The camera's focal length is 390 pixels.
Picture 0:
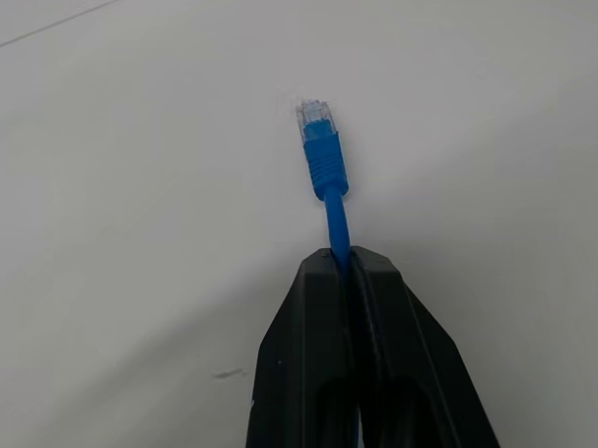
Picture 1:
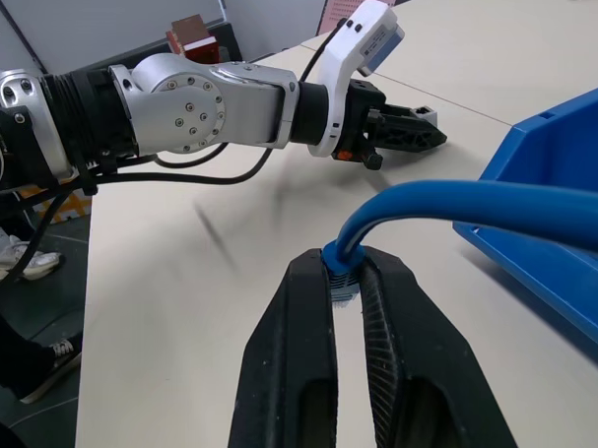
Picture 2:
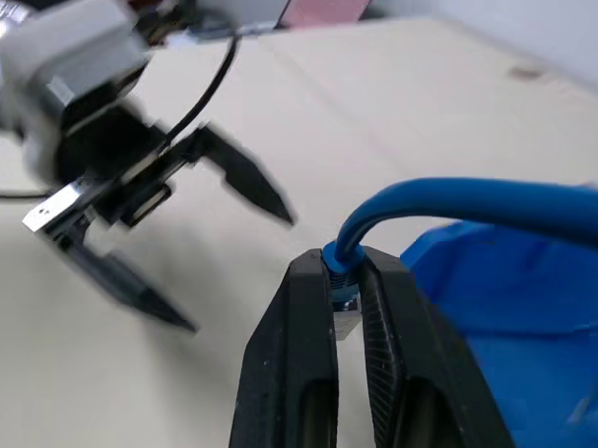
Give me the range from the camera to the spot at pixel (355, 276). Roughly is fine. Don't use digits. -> Nine centimetres
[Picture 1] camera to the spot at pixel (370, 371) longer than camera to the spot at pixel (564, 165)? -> No
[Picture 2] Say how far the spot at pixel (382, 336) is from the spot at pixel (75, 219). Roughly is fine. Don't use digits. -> Sixteen centimetres
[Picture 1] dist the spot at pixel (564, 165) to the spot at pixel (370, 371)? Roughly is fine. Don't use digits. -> Twenty-one centimetres
